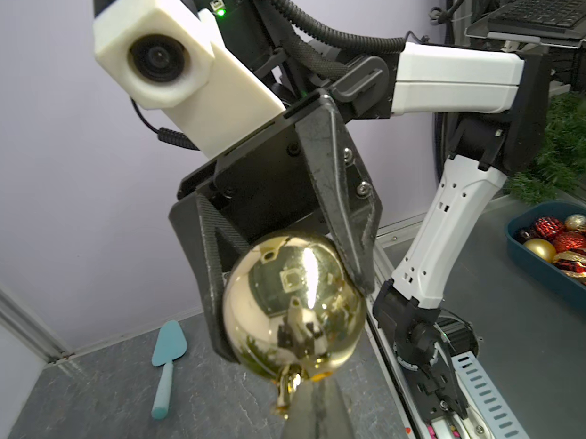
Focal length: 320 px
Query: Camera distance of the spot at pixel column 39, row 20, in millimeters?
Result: 490 mm
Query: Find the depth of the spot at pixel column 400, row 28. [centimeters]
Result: 57.1 cm
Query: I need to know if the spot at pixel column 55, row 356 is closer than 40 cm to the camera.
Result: no
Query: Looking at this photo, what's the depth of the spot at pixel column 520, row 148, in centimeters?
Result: 33.8 cm
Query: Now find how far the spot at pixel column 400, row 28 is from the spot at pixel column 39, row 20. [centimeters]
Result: 57.8 cm
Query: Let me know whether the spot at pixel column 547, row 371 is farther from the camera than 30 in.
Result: no
